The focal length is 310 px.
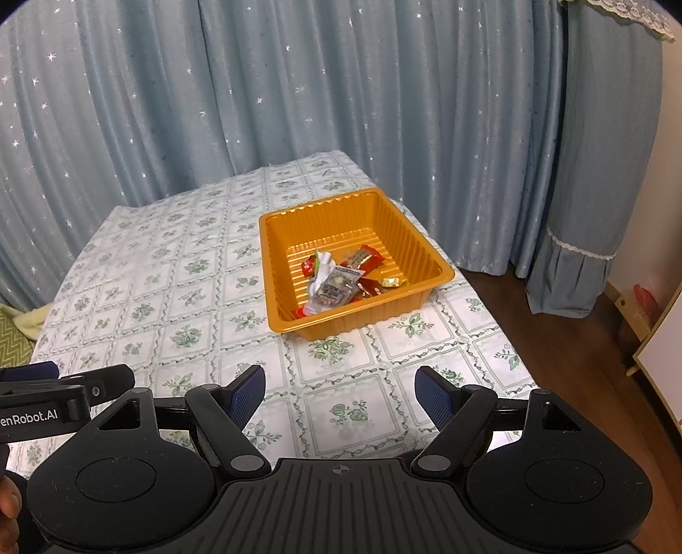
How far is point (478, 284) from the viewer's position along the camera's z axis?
147.4cm

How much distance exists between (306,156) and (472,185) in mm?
724

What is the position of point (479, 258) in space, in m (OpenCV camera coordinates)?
(0.678, -0.179, 1.443)

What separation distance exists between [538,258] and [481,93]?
0.762 metres

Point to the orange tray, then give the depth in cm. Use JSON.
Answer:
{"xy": [431, 252], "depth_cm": 38.4}

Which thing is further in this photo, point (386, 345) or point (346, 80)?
point (346, 80)

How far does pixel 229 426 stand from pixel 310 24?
968mm

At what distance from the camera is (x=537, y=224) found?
1206 mm

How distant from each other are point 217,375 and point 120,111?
2.886ft

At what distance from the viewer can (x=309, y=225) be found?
53.7 cm

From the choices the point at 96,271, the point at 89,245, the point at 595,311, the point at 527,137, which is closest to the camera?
the point at 96,271

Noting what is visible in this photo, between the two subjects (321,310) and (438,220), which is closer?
(321,310)

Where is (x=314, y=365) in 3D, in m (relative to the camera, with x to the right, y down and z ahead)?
(-0.029, 0.081, 0.363)

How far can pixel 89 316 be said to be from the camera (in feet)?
1.619

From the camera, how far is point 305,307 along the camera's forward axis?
1.241 feet

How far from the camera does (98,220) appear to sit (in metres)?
0.865

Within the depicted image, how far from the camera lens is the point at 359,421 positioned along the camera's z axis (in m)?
0.307

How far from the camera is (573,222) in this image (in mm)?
969
